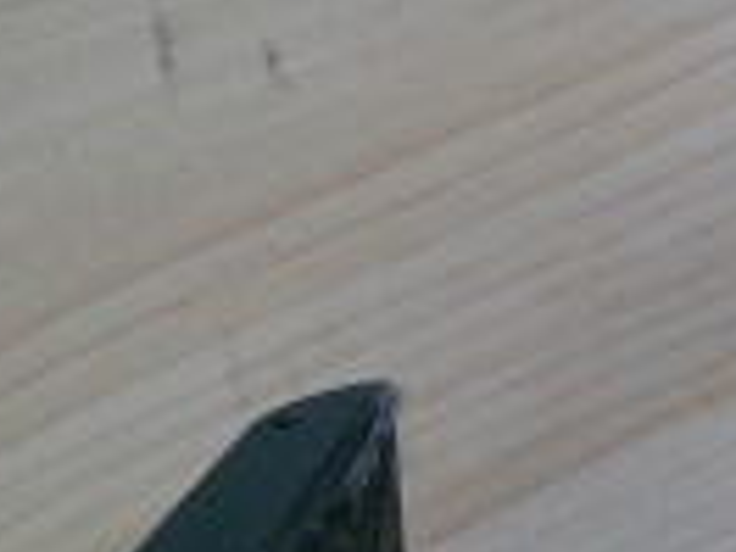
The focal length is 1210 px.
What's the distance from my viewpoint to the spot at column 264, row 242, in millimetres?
Approx. 227 mm.
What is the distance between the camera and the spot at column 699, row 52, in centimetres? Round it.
Approx. 22 cm.
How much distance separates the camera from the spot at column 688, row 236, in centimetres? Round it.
Approx. 19 cm.
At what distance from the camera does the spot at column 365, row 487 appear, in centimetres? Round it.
Approx. 10 cm.
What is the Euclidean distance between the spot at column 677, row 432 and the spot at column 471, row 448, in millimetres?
Approx. 32 mm.
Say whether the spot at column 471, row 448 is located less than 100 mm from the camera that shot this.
No.
